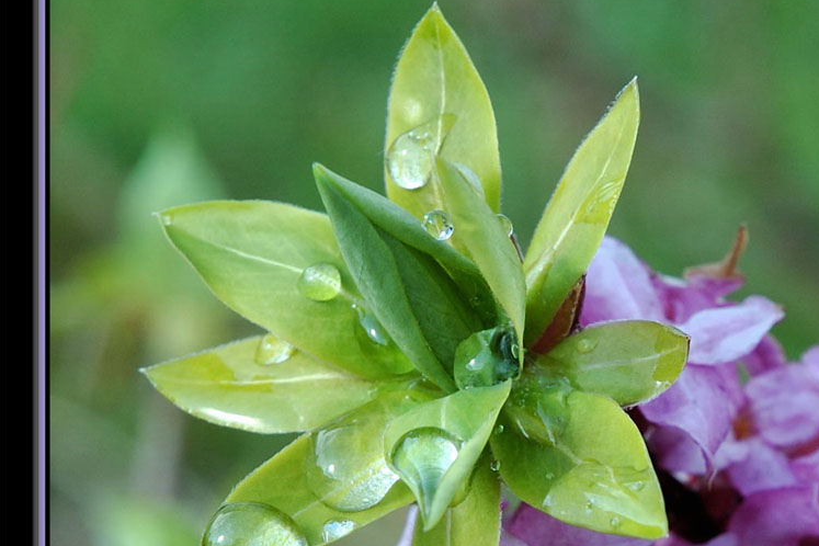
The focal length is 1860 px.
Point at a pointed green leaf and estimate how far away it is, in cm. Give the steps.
Position in the image: (579, 213)
Opposite edges: (525, 339), (636, 82)
Size in pixels = sqrt((636 - 525)^2 + (339 - 82)^2) = 280 px
Real size ≈ 1.7 cm
Distance = focal length * real size / size in pixels = 1860 * 1.7 / 280 = 11.3 cm
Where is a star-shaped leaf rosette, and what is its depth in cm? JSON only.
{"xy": [424, 353], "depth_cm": 11.2}
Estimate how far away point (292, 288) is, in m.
0.12
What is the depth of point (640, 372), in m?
0.11
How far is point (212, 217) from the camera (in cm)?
11.5
